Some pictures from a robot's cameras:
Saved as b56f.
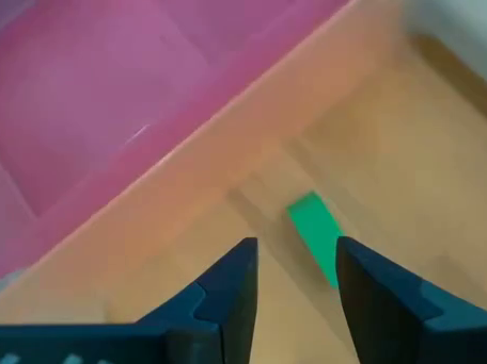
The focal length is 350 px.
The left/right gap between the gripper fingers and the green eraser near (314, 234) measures 14 millimeters to the right.
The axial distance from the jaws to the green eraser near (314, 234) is 65 millimeters.
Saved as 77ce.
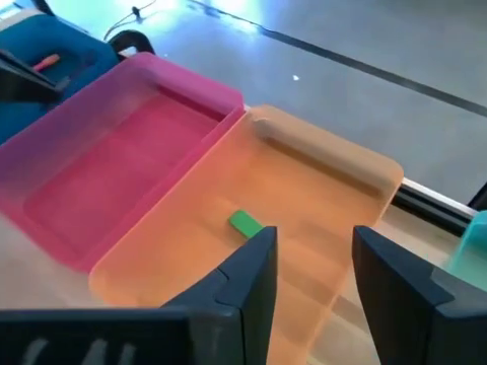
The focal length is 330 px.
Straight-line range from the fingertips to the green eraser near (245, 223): 263 millimeters.
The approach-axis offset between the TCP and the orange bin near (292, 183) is 281 millimeters.
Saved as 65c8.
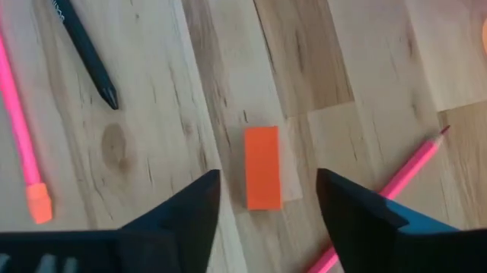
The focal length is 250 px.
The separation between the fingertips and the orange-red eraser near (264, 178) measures 42 millimeters.
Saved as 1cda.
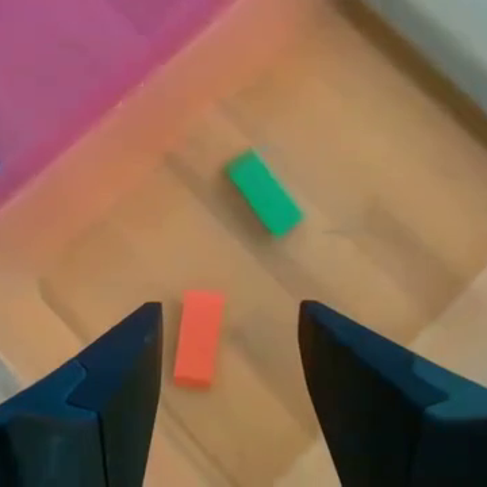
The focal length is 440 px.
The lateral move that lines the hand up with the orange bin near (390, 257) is 97 millimeters to the right.
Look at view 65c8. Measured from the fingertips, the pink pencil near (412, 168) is 92 millimeters away.
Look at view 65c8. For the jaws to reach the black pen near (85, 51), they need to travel 112 millimeters to the left, 52 millimeters up and 65 millimeters forward.
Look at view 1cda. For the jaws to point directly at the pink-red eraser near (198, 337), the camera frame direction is down.
